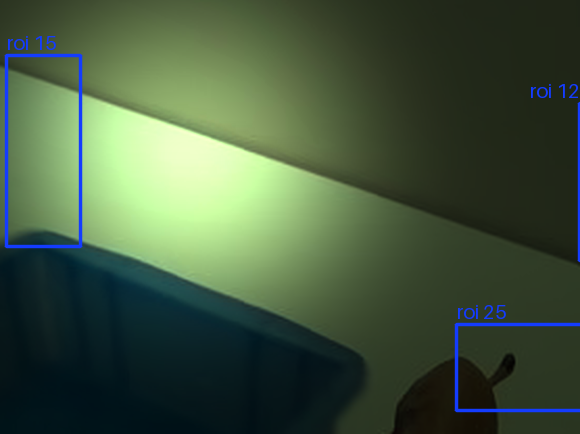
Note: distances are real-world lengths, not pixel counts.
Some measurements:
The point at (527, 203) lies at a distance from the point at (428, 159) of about three inches.
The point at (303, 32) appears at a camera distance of twenty-three inches.
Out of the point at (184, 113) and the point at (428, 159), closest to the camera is the point at (428, 159).
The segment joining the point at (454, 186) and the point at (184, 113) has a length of nine inches.
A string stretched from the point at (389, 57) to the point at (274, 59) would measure four inches.
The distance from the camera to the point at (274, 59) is twenty-four inches.
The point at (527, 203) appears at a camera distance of twenty-two inches.
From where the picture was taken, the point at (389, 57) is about twenty-two inches away.
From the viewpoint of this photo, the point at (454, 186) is twenty-three inches away.
